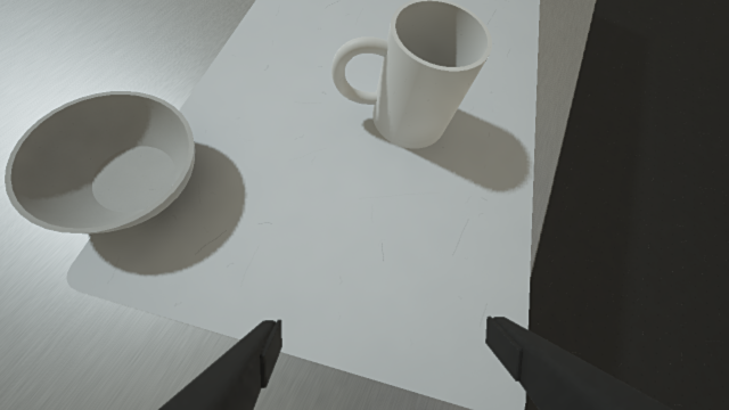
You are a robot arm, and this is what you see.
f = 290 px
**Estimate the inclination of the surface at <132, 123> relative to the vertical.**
38°

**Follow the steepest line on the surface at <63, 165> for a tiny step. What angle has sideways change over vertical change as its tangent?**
38°

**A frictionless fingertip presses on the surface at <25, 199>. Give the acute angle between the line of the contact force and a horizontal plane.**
17°

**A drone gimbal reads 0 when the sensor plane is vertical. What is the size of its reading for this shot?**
66°

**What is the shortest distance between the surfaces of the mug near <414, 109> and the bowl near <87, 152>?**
0.104 m

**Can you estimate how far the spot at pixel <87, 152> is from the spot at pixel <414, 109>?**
0.231 m

